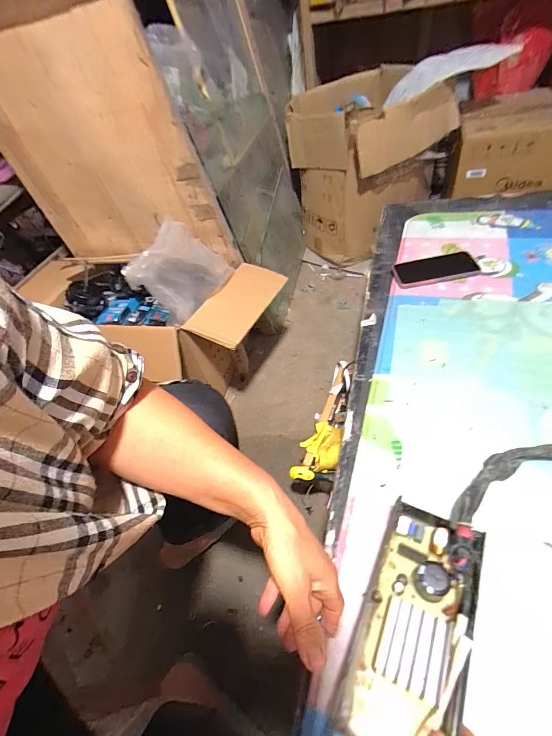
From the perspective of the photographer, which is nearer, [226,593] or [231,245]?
[226,593]

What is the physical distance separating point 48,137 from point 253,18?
0.634 m

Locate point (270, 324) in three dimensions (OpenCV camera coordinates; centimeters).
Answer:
(-1.7, -13.4, 100.9)

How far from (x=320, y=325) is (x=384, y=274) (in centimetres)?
37.1

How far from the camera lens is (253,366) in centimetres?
100.8

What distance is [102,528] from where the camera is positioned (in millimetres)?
237

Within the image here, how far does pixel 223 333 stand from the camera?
674 mm

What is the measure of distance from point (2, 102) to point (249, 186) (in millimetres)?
639

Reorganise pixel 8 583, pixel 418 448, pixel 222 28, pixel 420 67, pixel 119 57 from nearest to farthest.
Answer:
1. pixel 8 583
2. pixel 418 448
3. pixel 119 57
4. pixel 222 28
5. pixel 420 67

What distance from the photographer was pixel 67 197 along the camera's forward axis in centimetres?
80.1

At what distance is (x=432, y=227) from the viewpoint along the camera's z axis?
775 millimetres

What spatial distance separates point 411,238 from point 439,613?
71.6 centimetres

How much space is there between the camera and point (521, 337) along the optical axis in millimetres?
522

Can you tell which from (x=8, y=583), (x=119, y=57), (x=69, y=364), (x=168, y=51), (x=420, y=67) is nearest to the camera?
(x=8, y=583)

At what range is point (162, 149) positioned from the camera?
65.6cm

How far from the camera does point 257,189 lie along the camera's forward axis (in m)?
1.100

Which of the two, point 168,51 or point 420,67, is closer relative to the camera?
point 168,51

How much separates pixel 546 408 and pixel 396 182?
839mm

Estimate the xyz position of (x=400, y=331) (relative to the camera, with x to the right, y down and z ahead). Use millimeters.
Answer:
(225, -66, 591)

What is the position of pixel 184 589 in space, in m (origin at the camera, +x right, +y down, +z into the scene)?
(-0.184, 0.445, 0.656)

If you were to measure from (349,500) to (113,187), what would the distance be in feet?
2.670

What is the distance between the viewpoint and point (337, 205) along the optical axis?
1.085m

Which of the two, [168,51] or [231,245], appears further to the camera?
[231,245]
